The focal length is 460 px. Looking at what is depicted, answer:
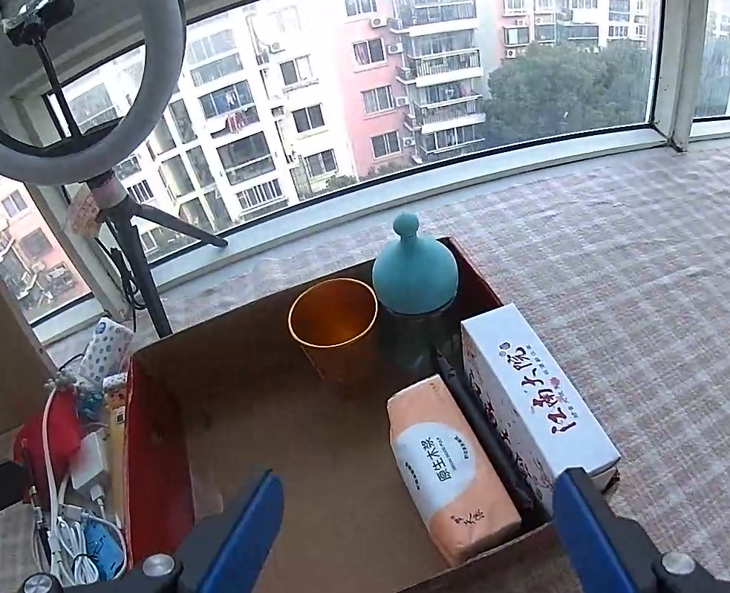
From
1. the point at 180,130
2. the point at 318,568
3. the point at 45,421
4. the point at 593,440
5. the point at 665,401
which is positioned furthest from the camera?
the point at 180,130

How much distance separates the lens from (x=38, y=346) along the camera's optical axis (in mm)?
438

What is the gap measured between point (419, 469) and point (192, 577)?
0.19 metres

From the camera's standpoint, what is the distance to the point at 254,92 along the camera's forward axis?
49.2 centimetres

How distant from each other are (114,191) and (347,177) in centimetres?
30.7

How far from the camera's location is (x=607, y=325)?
1.273 feet

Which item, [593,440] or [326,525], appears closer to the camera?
[593,440]

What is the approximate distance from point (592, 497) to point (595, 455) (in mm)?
120

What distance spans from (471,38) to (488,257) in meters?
0.29

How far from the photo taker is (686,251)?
438 mm

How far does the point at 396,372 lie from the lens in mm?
395

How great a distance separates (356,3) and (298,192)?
25.7 centimetres

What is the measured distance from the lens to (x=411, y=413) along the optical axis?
10.67 inches

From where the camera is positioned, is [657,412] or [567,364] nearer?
[657,412]

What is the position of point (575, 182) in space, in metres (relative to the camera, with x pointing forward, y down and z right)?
(0.570, -0.163, 0.283)

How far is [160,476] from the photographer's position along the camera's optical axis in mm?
315

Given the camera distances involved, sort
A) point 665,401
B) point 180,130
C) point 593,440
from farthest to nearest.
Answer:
1. point 180,130
2. point 665,401
3. point 593,440

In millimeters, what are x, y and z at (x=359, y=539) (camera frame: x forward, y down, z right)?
(297, 175, -7)

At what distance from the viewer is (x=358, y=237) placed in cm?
56.0

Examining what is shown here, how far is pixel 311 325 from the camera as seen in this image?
0.38 meters

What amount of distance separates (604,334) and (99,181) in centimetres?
49.1

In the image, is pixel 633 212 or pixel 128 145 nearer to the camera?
pixel 128 145

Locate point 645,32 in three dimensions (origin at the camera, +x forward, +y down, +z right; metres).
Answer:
(0.517, -0.425, 0.407)
